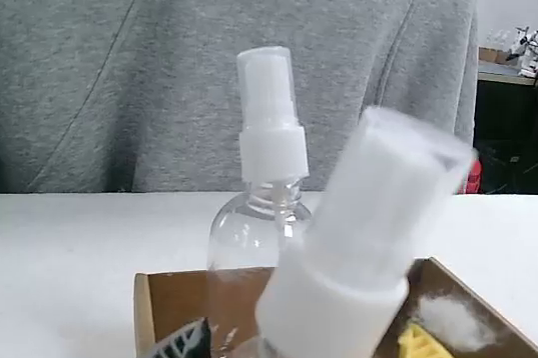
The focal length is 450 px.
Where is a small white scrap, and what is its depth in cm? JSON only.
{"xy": [450, 319], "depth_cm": 21.7}
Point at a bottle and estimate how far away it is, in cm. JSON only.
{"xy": [262, 217], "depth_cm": 15.9}
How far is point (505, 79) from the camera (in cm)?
158.0
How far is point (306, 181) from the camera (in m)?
0.404
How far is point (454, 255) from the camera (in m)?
0.348
